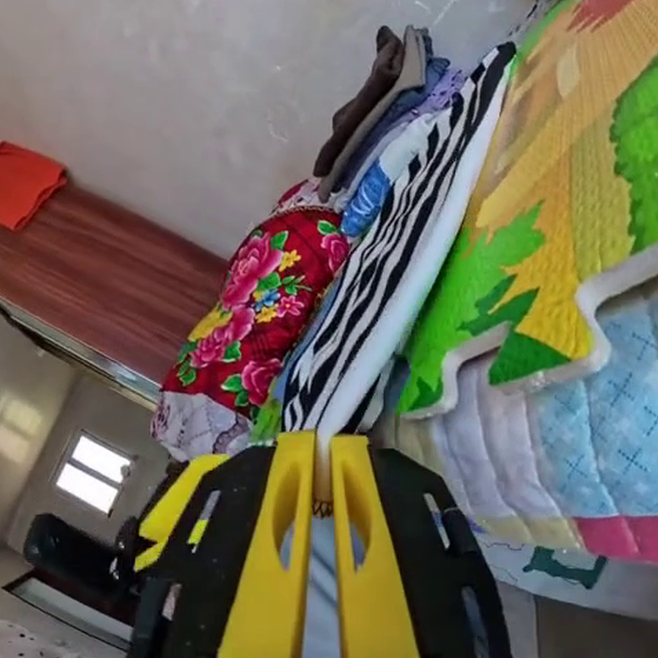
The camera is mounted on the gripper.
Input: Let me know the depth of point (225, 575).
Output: Around 6.2cm
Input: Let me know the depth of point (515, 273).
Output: Around 16.9cm
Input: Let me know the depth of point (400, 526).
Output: Around 7.6cm
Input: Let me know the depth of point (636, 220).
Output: Around 10.3cm
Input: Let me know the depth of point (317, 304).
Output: Around 110.6cm
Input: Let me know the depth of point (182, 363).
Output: Around 124.0cm
